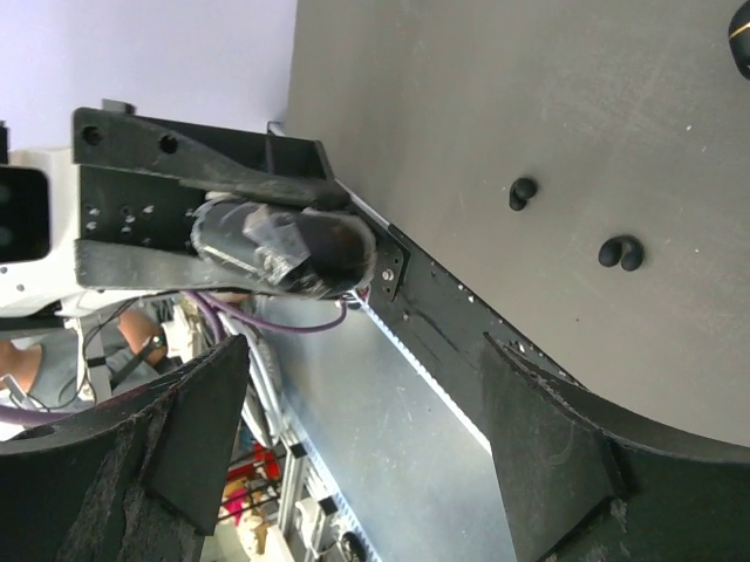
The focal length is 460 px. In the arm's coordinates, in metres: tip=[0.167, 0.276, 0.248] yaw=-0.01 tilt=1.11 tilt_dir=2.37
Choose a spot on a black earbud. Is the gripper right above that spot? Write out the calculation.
Black earbud: pixel (624, 251)
Going straight down, the gripper lands at: (684, 274)
Offset right in the image ≈ -0.036 m
Offset up in the image ≈ 0.011 m
Image right, in the arm's axes = (cos(yaw), sin(yaw)) = (cos(-0.01), sin(-0.01)) = (1.000, -0.010)
Image up, in the arm's axes = (-sin(yaw), cos(yaw)) = (0.010, 1.000)
Move = offset right × image right + offset up × image up = -0.036 × (1.000, -0.010) + 0.011 × (0.010, 1.000) = (-0.036, 0.011) m
New position = tip + move = (0.167, 0.276) + (-0.036, 0.011) = (0.131, 0.287) m
Length of the move = √((-0.036)² + 0.011²) = 0.038 m
Lined up (within 0.02 m)? 0.038 ≥ 0.02, so no
